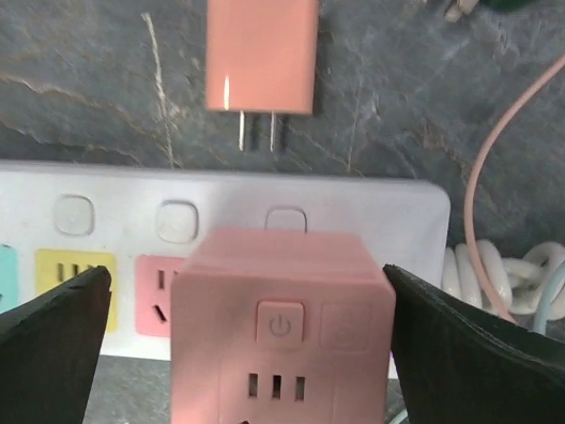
What is the depth value of the cube @ (278, 362) (mm)? Leave out the unit. 118
Report the depth value at pixel (144, 414). (Unit: mm) Leave out the unit. 222
distance from the pink two-prong charger @ (262, 40) to pixel (84, 232) (mm)? Leave out the unit. 101
